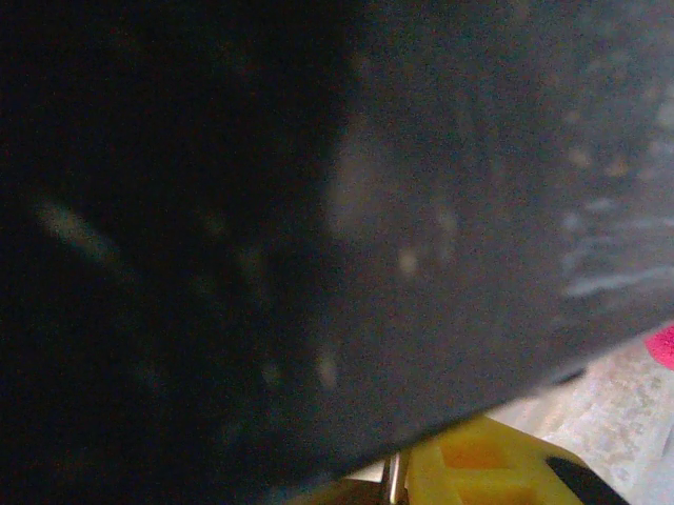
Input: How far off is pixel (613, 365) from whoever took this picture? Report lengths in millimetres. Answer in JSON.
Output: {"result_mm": 283}
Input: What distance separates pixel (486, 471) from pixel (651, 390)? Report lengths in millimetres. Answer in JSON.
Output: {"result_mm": 398}
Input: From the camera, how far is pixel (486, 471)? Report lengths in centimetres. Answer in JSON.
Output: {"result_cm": 6.0}
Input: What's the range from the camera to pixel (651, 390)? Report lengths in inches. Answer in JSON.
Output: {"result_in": 13.9}
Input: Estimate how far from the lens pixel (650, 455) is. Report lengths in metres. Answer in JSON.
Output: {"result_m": 0.398}
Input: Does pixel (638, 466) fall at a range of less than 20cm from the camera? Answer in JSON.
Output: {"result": false}
